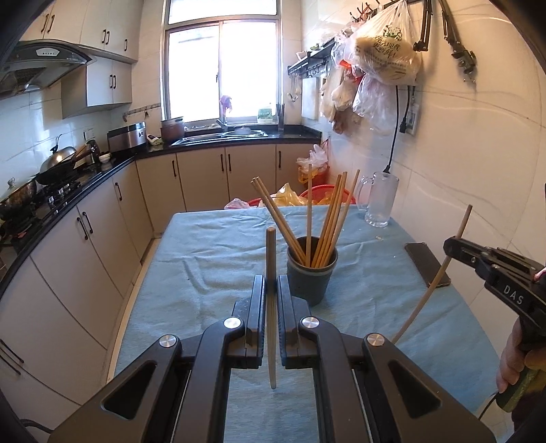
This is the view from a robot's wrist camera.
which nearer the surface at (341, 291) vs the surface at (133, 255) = The surface at (341, 291)
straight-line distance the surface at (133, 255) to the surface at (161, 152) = 0.78 meters
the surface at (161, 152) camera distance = 1.33 meters
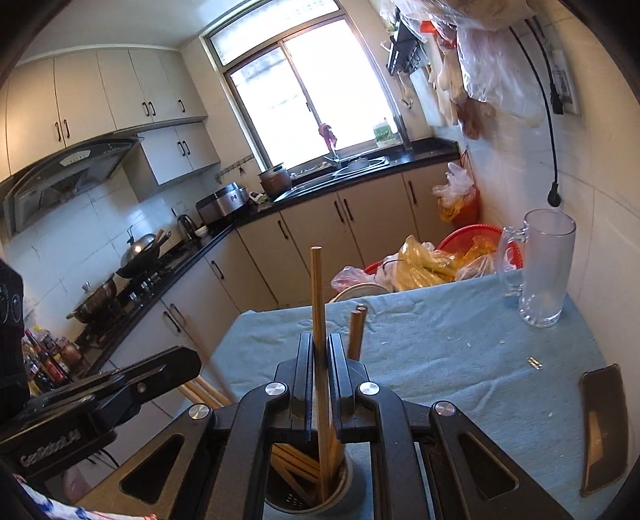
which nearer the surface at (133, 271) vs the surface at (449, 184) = The surface at (449, 184)
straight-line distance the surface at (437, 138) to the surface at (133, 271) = 2.02 meters
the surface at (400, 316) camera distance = 0.39 meters
